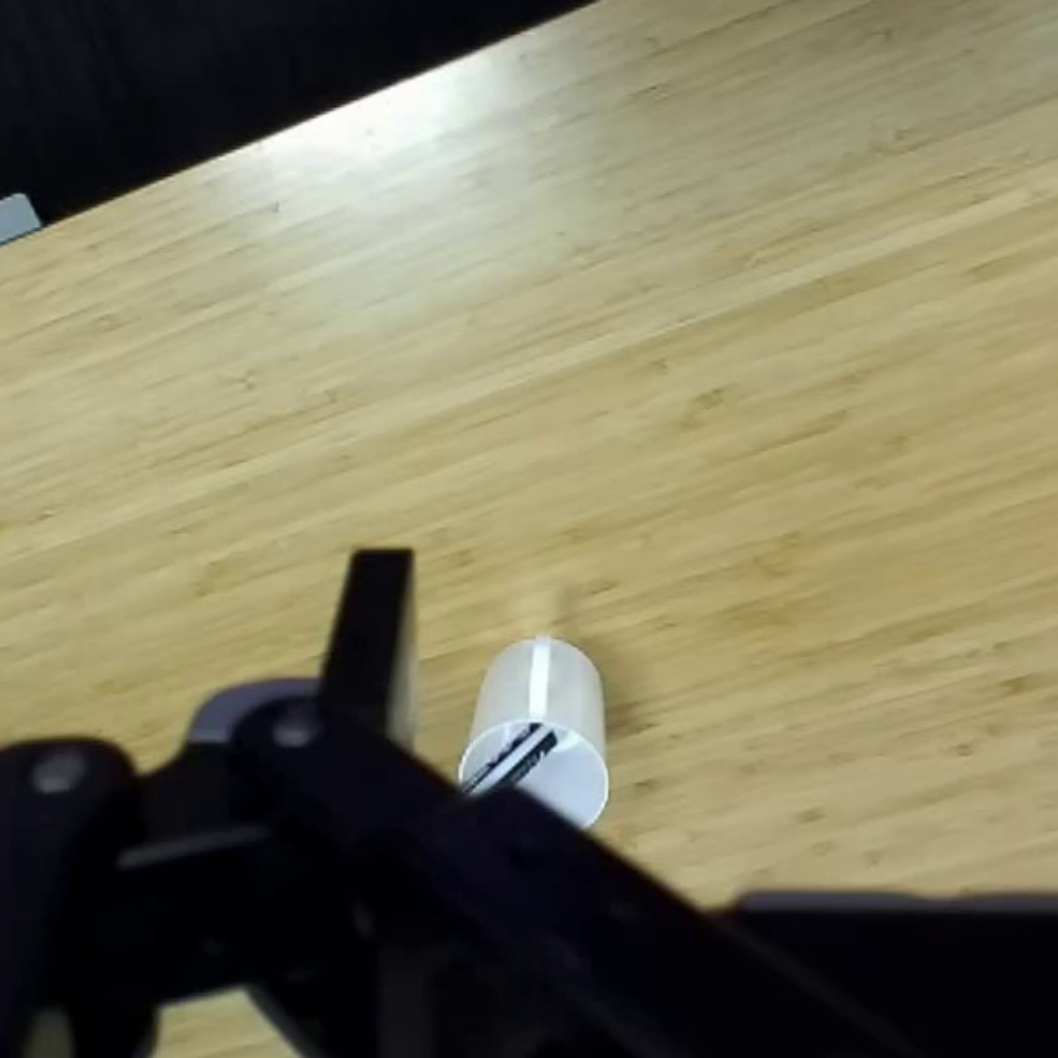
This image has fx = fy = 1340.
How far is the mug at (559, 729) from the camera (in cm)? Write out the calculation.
Actual size ≈ 6.7 cm
Edges: (476, 702), (605, 745)
Size in the image = √((605 - 476)² + (745 - 702)²) = 136 px
Depth = focal length × actual size / size in the image = 1340 × 6.7 / 136 = 66.0 cm
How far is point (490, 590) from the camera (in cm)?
70.5
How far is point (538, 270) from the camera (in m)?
0.635
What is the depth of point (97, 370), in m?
0.669
